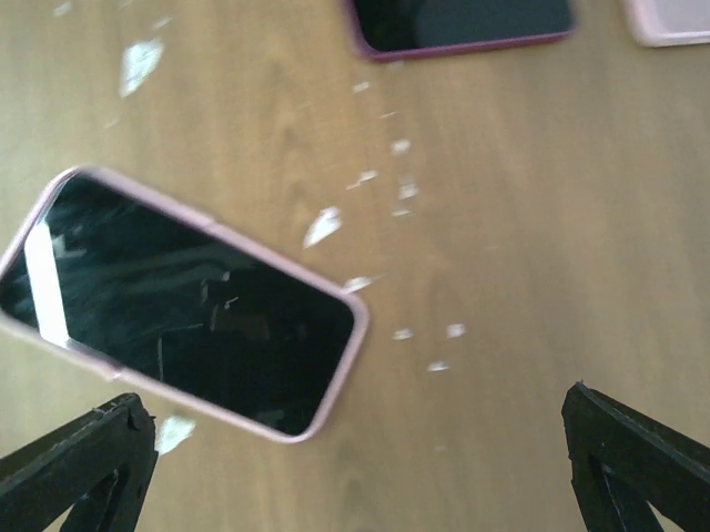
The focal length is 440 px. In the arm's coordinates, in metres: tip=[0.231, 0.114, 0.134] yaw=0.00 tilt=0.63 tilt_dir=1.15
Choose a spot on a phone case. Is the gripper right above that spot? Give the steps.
Phone case: pixel (363, 49)
Where the gripper would land: (291, 364)
Offset right in the image ≈ 0.038 m
Offset up in the image ≈ 0.164 m
Image right, in the arm's axes = (cos(yaw), sin(yaw)) = (cos(0.00), sin(0.00)) = (1.000, 0.000)
Image up, in the arm's axes = (-sin(yaw), cos(yaw)) = (0.000, 1.000)
Move = offset right * image right + offset up * image up = 0.038 * (1.000, 0.000) + 0.164 * (0.000, 1.000) = (0.038, 0.164) m
New position = tip + move = (0.231, 0.114) + (0.038, 0.164) = (0.269, 0.278) m
Distance to move = sqrt(0.038^2 + 0.164^2) = 0.168 m
Lined up (within 0.02 m)? 0.168 >= 0.02, so no
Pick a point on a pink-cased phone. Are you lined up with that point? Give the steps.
Pink-cased phone: pixel (72, 351)
Where the gripper would land: (291, 364)
Offset right in the image ≈ -0.091 m
Offset up in the image ≈ 0.008 m
Image right, in the arm's axes = (cos(yaw), sin(yaw)) = (cos(0.00), sin(0.00)) = (1.000, 0.000)
Image up, in the arm's axes = (-sin(yaw), cos(yaw)) = (0.000, 1.000)
Move = offset right * image right + offset up * image up = -0.091 * (1.000, 0.000) + 0.008 * (0.000, 1.000) = (-0.091, 0.008) m
New position = tip + move = (0.231, 0.114) + (-0.091, 0.008) = (0.140, 0.122) m
Distance to move = sqrt((-0.091)^2 + 0.008^2) = 0.091 m
Lined up (within 0.02 m)? 0.091 >= 0.02, so no
